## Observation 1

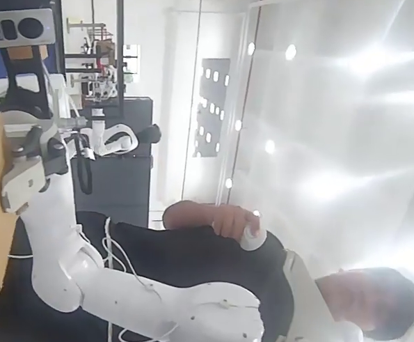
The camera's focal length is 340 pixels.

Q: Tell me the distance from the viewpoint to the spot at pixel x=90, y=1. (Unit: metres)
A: The distance between the lens and the spot at pixel x=90, y=1 is 5.82 meters.
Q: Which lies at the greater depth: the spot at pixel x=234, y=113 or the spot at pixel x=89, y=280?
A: Between the spot at pixel x=234, y=113 and the spot at pixel x=89, y=280, the object deeper in the scene is the spot at pixel x=234, y=113.
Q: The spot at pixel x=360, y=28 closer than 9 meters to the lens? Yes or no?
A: Yes
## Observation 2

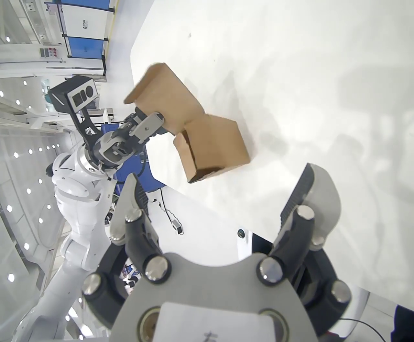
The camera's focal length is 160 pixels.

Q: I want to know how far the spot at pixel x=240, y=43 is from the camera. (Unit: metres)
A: The z-distance from the camera to the spot at pixel x=240, y=43 is 0.24 meters.
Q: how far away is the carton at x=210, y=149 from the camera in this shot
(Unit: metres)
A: The carton at x=210, y=149 is at a depth of 0.22 meters.
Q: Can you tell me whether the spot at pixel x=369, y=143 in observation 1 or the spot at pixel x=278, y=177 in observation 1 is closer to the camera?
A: Between the spot at pixel x=369, y=143 in observation 1 and the spot at pixel x=278, y=177 in observation 1, the one more in the foreground is the spot at pixel x=369, y=143 in observation 1.
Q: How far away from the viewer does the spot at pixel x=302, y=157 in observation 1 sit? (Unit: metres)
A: Looking through the camera, the spot at pixel x=302, y=157 in observation 1 is about 6.38 meters away.
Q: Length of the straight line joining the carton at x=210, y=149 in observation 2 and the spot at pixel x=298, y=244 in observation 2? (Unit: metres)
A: The distance separating the carton at x=210, y=149 in observation 2 and the spot at pixel x=298, y=244 in observation 2 is roughly 0.17 meters.
